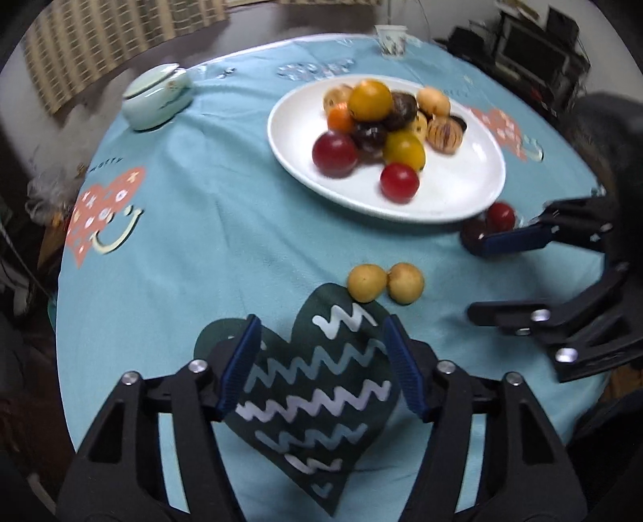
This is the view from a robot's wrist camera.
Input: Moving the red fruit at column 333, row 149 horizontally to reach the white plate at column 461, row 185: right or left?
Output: right
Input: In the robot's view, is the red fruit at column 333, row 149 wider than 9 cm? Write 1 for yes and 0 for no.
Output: 0
